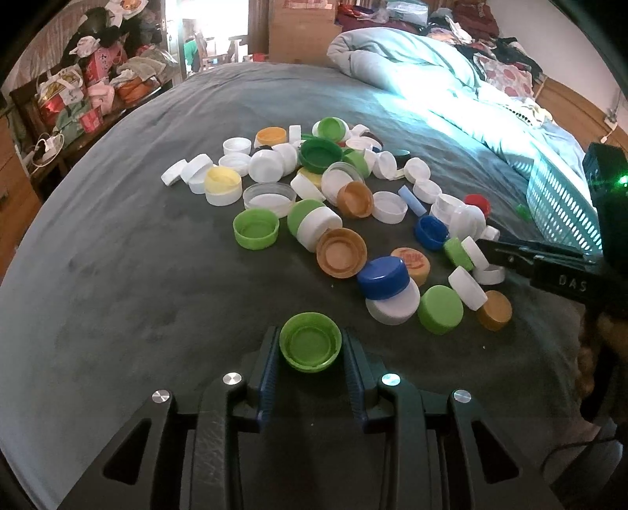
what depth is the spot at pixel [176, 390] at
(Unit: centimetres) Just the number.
9.8
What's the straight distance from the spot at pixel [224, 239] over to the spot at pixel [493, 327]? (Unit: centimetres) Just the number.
19.9
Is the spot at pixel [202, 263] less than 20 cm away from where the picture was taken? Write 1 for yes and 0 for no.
1
